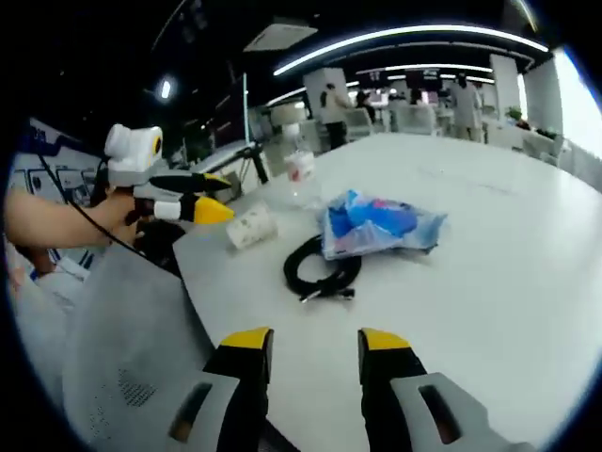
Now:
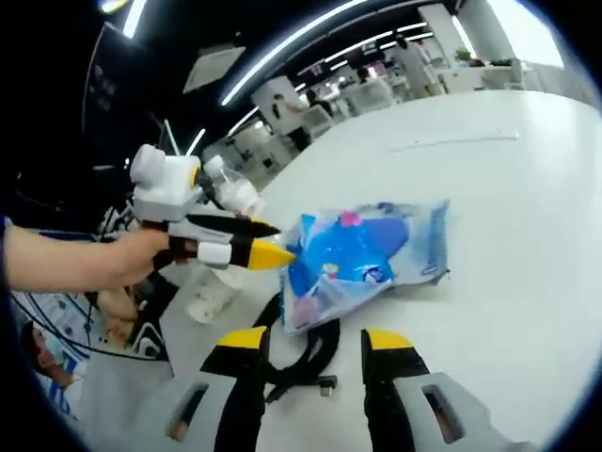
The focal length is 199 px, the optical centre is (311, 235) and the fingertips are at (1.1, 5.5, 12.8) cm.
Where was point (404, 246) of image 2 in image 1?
[413, 230]
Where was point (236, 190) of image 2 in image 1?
[301, 156]
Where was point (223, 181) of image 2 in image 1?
[292, 145]
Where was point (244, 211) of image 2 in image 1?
[301, 172]
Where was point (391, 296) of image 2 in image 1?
[398, 254]
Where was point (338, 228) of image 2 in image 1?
[371, 206]
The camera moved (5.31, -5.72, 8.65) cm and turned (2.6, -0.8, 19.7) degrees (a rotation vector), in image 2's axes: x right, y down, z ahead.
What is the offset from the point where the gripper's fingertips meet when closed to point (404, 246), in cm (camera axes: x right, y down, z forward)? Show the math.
In image 1: (413, 230)
Lens distortion: too large to triangulate
Depth ~ 17.5 cm
Right of the camera ~ 9.0 cm
Down from the camera ~ 1.1 cm
Offset = (right, down, depth) - fingertips = (9.0, 1.1, 17.5) - (1.1, 5.5, 12.8) = (7.9, -4.4, 4.7) cm
Between the fingers? no
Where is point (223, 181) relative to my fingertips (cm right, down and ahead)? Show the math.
In image 1: (292, 145)
Lens distortion: too large to triangulate
Depth ~ 27.4 cm
Right of the camera ~ -13.3 cm
Down from the camera ~ -8.2 cm
Offset = (right, down, depth) - fingertips = (-13.3, -8.2, 27.4) - (1.1, 5.5, 12.8) = (-14.4, -13.7, 14.6) cm
Between the fingers? no
